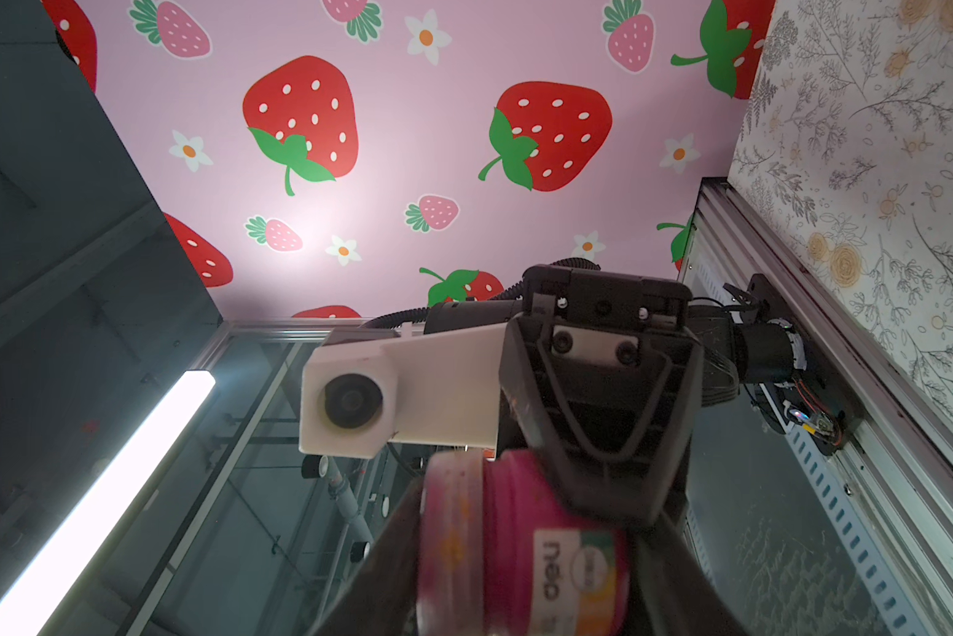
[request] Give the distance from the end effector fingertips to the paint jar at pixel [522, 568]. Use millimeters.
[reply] 25 mm
